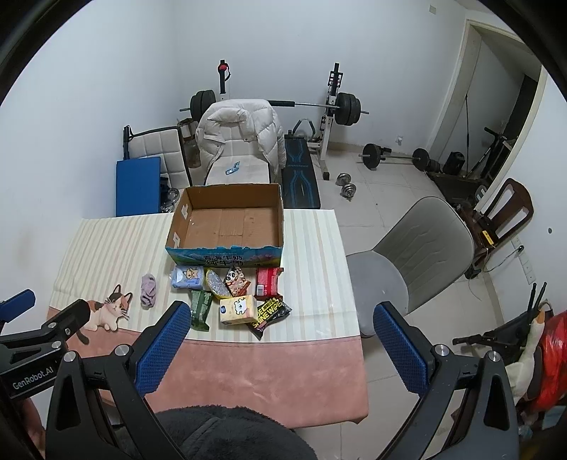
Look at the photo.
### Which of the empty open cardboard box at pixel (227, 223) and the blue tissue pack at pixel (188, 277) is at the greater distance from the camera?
It's the empty open cardboard box.

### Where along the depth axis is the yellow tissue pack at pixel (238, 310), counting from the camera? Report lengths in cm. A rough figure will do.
It's 53cm away.

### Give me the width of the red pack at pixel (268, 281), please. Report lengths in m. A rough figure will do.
0.06m

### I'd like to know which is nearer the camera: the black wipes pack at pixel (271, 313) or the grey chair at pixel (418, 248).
Going with the black wipes pack.

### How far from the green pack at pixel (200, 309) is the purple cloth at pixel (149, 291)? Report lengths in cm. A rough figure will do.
Around 17cm.

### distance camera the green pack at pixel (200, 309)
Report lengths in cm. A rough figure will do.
It's roughly 54cm from the lens.

